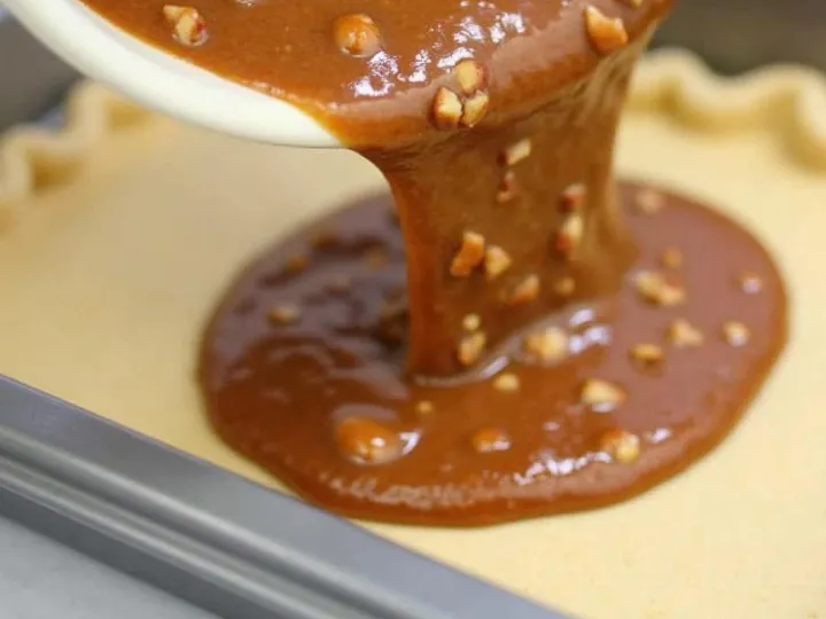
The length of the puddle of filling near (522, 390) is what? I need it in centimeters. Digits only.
13.5
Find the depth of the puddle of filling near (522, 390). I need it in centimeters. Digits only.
47.3
